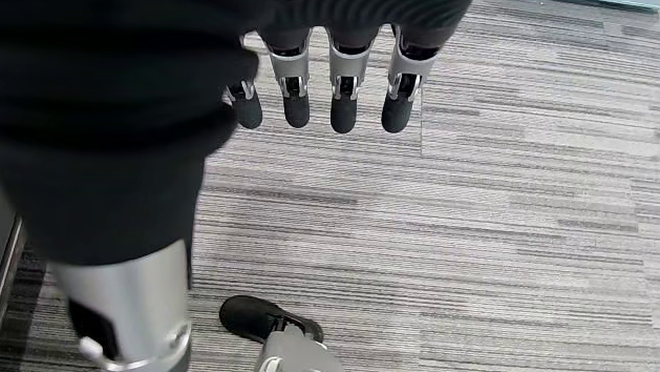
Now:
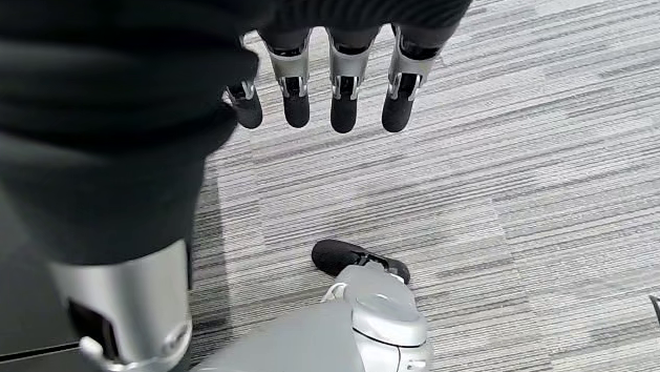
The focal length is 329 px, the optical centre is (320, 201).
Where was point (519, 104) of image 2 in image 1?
[477, 223]
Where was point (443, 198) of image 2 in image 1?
[374, 294]
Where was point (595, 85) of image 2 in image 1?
[551, 230]
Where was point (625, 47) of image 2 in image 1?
[590, 203]
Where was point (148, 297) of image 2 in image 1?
on the gripper
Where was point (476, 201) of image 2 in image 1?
[405, 308]
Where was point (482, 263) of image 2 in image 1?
out of view
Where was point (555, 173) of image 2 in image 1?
[485, 306]
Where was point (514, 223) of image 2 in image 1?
[432, 343]
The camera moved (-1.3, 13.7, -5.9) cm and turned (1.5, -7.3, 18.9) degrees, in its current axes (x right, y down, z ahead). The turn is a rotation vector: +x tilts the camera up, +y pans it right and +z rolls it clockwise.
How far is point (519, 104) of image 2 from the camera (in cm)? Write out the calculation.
In image 1: (477, 223)
Lens distortion: small
With the camera's turn undone = (477, 223) rotated by (-1.5, 7.3, -18.9) degrees = (531, 170)
Parallax in y = 170 - 104 = 66 px
Pixels from centre = 170 - 201 = -31 px
Depth = (focal length × move down - pixels from centre × move ahead) / parallax = (329 × 13.7 - (-31) × (-5.9)) / 66 = (4507.3 - 182.9) / 66 = 4324.4 / 66 = 65.5 cm
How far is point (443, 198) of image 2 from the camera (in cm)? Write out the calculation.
In image 1: (374, 294)
Lens distortion: small
With the camera's turn undone = (374, 294) rotated by (-1.5, 7.3, -18.9) degrees = (448, 276)
Parallax in y = 276 - 198 = 78 px
Pixels from centre = 276 - 201 = 75 px
Depth = (focal length × move down - pixels from centre × move ahead) / parallax = (329 × 13.7 - 75 × (-5.9)) / 78 = (4507.3 - (-442.5)) / 78 = 4949.8 / 78 = 63.5 cm
